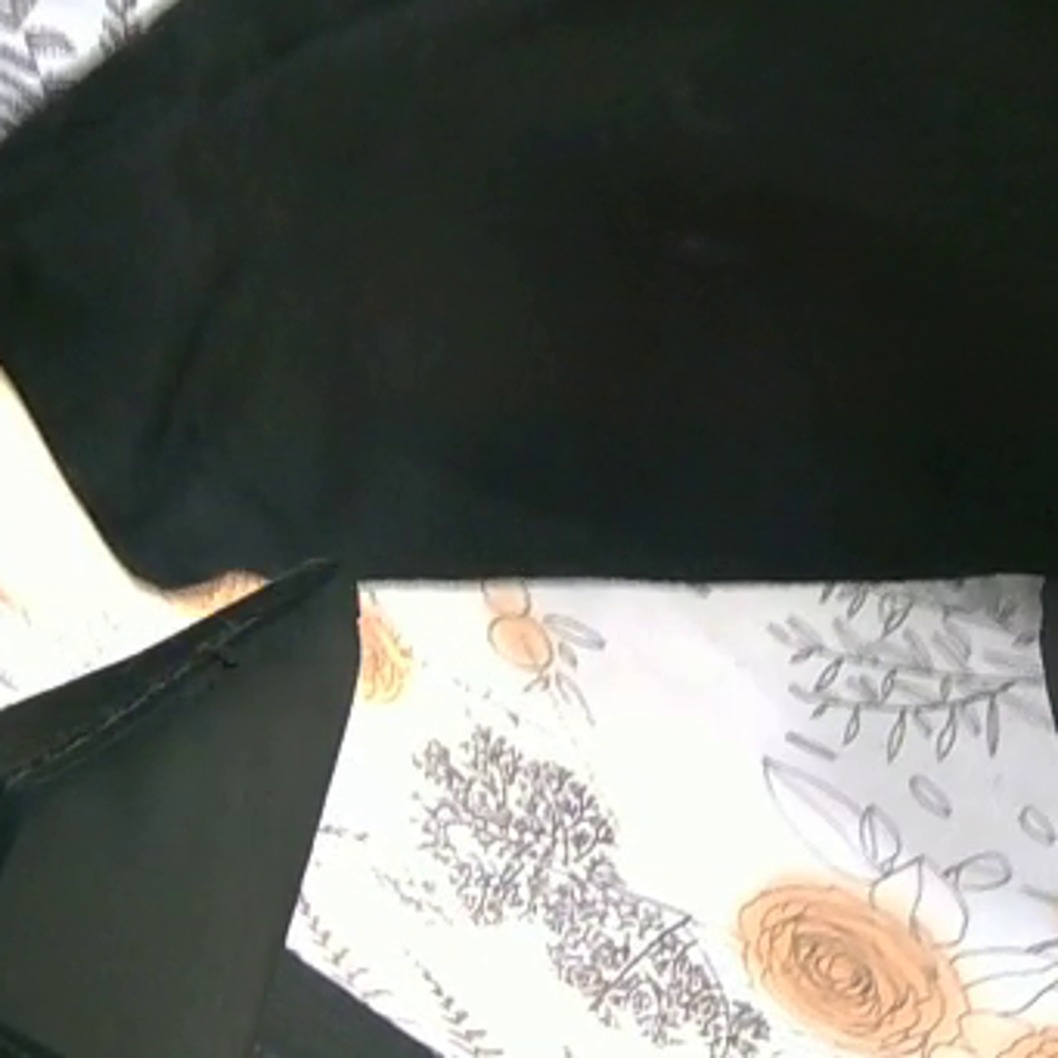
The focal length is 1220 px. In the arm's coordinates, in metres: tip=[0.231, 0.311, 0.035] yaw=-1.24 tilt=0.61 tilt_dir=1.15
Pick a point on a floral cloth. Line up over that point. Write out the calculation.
Floral cloth: pixel (715, 870)
Where the gripper would land: (746, 538)
Offset right in the picture ≈ -0.010 m
Offset up in the picture ≈ -0.076 m
Picture right, in the arm's axes = (cos(yaw), sin(yaw)) = (cos(-1.24), sin(-1.24)) = (0.325, -0.946)
Picture up, in the arm's axes = (-sin(yaw), cos(yaw)) = (0.946, 0.325)
Move = offset right · picture right + offset up · picture up = -0.010 · (0.325, -0.946) + (-0.076) · (0.946, 0.325) = (-0.075, -0.015) m
New position = tip + move = (0.231, 0.311) + (-0.075, -0.015) = (0.156, 0.296) m
Length of the move = √((-0.075)² + (-0.015)²) = 0.076 m
Already lined up (within 0.02 m)? 0.076 ≥ 0.02, so no
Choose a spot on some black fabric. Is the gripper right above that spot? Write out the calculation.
Black fabric: pixel (777, 153)
Where the gripper would land: (746, 538)
Offset right in the picture ≈ 0.003 m
Offset up in the picture ≈ 0.051 m
Picture right, in the arm's axes = (cos(yaw), sin(yaw)) = (cos(-1.24), sin(-1.24)) = (0.325, -0.946)
Picture up, in the arm's axes = (-sin(yaw), cos(yaw)) = (0.946, 0.325)
Move = offset right · picture right + offset up · picture up = 0.003 · (0.325, -0.946) + 0.051 · (0.946, 0.325) = (0.049, 0.014) m
New position = tip + move = (0.231, 0.311) + (0.049, 0.014) = (0.280, 0.325) m
Length of the move = √(0.049² + 0.014²) = 0.051 m
Lined up (within 0.02 m)? 0.051 ≥ 0.02, so no
